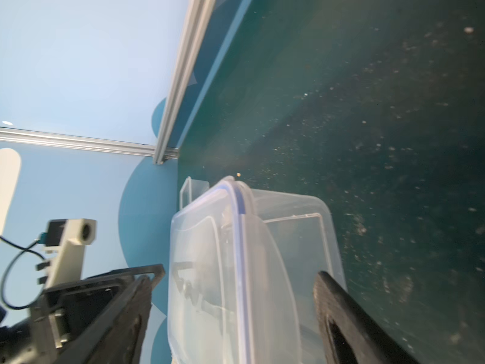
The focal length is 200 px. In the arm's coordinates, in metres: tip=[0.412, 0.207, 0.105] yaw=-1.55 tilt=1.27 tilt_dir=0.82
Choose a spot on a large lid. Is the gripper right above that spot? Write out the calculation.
Large lid: pixel (238, 306)
Going straight down, the gripper lands at: (251, 285)
Offset right in the image ≈ -0.005 m
Offset up in the image ≈ -0.010 m
Image right, in the arm's axes = (cos(yaw), sin(yaw)) = (cos(-1.55), sin(-1.55)) = (0.021, -1.000)
Image up, in the arm's axes = (-sin(yaw), cos(yaw)) = (1.000, 0.021)
Move = offset right * image right + offset up * image up = -0.005 * (0.021, -1.000) + (-0.010) * (1.000, 0.021) = (-0.010, 0.005) m
Goal = tip + move = (0.412, 0.207) + (-0.010, 0.005) = (0.402, 0.212) m
Length of the move = sqrt((-0.010)^2 + 0.005^2) = 0.011 m
Lined up (within 0.02 m)? 0.011 < 0.02, so yes
